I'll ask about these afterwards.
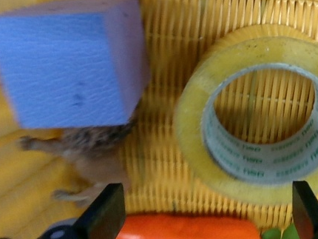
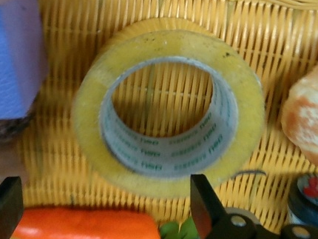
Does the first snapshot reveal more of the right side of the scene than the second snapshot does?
No.
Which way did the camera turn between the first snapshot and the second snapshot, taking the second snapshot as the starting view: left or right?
Left.
